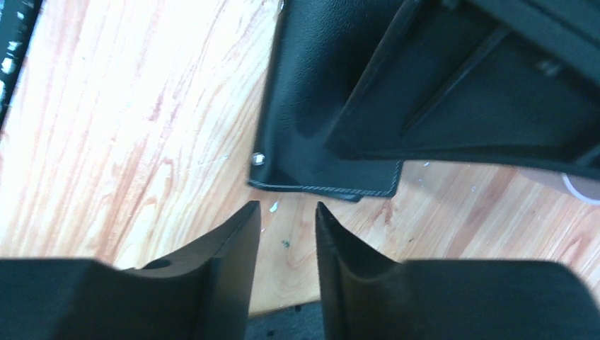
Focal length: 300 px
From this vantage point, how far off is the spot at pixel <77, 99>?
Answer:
approximately 14.6 centimetres
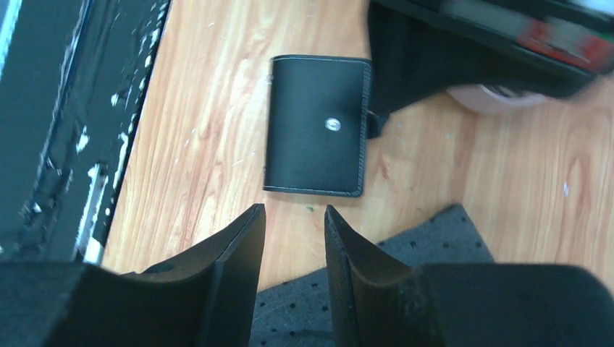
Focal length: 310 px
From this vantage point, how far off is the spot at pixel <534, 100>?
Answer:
approximately 21.9 centimetres
